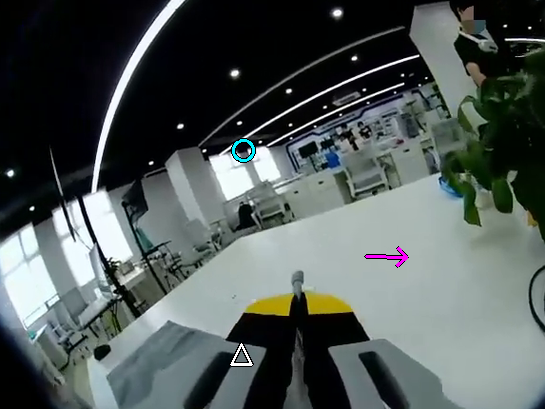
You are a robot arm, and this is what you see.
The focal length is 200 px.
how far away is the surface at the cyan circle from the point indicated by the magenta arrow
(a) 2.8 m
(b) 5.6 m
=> b
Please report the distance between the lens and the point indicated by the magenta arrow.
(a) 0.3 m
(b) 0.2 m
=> a
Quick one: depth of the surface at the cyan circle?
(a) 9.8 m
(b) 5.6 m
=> b
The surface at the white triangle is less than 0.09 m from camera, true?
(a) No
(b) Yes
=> b
